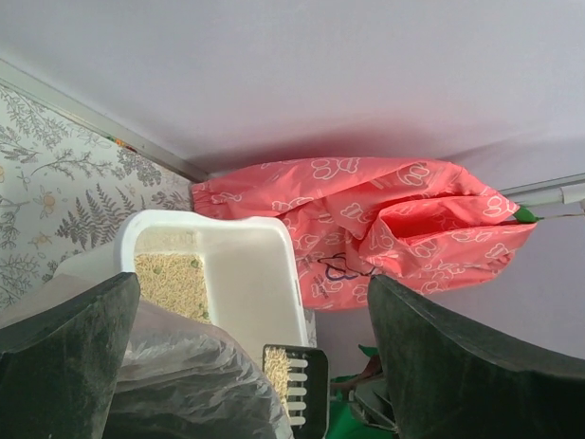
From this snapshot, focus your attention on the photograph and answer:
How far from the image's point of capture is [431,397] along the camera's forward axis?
0.322 ft

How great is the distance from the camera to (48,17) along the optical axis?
370mm

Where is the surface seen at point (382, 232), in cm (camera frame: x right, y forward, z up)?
(13.1, 61.3, -2.0)

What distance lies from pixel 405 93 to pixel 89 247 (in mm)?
437

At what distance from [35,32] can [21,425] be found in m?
0.439

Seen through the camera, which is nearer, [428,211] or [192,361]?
[192,361]

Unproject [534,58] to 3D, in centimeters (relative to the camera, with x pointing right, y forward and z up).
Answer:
(28.0, 49.7, 18.7)

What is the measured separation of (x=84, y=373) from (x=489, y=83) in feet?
1.884

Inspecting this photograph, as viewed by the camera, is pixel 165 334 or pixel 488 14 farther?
pixel 488 14

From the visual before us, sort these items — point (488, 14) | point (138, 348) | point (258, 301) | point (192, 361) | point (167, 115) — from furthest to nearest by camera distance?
point (258, 301), point (167, 115), point (488, 14), point (192, 361), point (138, 348)

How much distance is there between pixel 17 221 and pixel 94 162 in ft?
0.417

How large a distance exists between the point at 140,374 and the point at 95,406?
0.086 metres

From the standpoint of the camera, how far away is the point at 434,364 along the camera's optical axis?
0.316ft

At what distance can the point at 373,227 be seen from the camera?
24.60 inches

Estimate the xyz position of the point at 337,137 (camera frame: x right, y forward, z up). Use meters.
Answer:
(0.066, 0.631, 0.126)

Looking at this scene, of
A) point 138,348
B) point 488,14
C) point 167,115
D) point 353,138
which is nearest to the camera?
point 138,348

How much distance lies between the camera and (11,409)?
0.224ft

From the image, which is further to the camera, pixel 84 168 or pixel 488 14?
pixel 84 168

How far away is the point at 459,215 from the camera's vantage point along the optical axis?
2.026 feet

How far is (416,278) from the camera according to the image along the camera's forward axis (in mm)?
766

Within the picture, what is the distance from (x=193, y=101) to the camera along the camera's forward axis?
1.695 ft

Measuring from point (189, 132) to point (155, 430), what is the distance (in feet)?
1.379

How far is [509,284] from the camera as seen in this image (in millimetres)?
861
